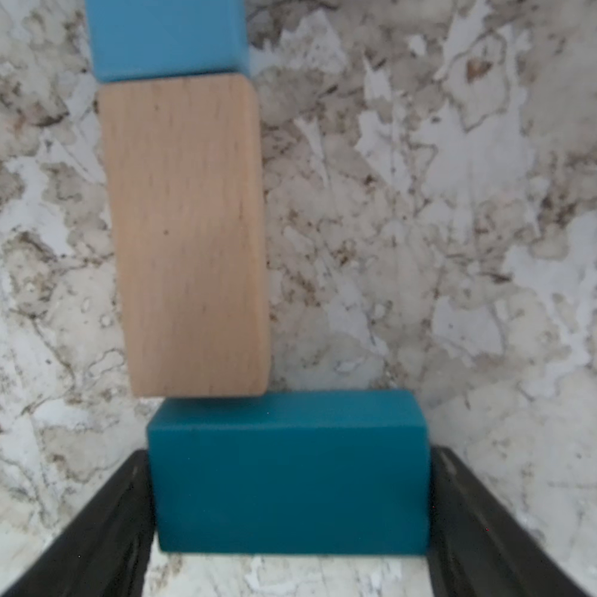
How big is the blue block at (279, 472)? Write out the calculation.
Actual size: about 5.8 cm
Edges: (150, 472), (429, 472)
Size in pixels = 429 - 150 = 279 px
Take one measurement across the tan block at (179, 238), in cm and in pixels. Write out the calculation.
Actual size: about 3.0 cm
Edges: (114, 244), (263, 232)
Size in pixels = sqrt((263 - 114)^2 + (244 - 232)^2) = 149 px
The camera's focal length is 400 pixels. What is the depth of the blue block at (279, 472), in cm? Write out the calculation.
Depth = focal length * actual size / size in pixels = 400 * 5.8 / 279 = 8.3 cm
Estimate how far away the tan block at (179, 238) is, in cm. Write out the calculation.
Depth = focal length * actual size / size in pixels = 400 * 3.0 / 149 = 8.1 cm
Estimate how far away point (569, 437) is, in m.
0.094
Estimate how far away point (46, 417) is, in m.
0.103
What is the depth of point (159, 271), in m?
0.080
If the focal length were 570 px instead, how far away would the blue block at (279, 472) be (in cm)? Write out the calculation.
Depth = focal length * actual size / size in pixels = 570 * 5.8 / 279 = 11.8 cm
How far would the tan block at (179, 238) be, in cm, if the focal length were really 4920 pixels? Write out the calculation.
Depth = focal length * actual size / size in pixels = 4920 * 3.0 / 149 = 99.1 cm
